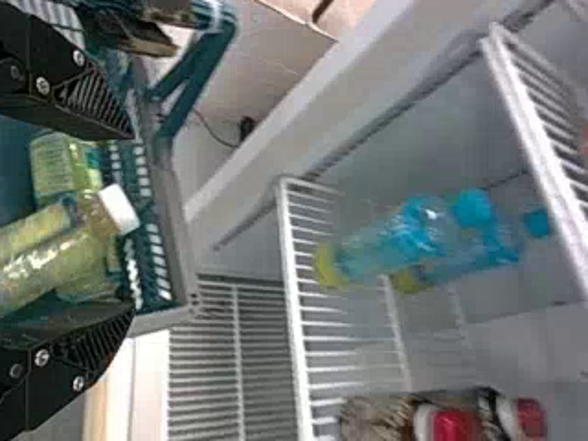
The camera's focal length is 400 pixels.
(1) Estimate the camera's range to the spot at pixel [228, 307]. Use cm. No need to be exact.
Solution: Approximately 93 centimetres.
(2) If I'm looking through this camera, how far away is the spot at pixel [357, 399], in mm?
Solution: I'd estimate 423 millimetres.
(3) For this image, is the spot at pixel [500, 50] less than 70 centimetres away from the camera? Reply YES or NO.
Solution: YES
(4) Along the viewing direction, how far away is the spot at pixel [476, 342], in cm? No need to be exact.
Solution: The camera is 64 centimetres from the spot at pixel [476, 342].
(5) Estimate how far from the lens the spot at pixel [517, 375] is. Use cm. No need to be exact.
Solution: 59 centimetres.
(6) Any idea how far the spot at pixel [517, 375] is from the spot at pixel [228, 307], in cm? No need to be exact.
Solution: roughly 58 centimetres
